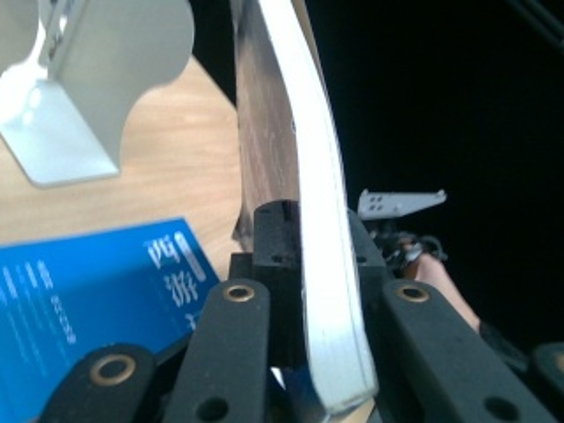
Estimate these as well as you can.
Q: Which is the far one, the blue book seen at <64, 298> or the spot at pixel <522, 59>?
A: spot at pixel <522, 59>
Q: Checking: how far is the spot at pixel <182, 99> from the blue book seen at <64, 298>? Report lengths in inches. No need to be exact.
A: 15
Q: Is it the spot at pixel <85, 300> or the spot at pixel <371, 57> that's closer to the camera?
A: spot at pixel <85, 300>
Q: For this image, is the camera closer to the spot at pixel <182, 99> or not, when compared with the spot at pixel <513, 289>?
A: Yes.
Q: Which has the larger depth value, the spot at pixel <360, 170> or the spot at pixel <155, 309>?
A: spot at pixel <360, 170>
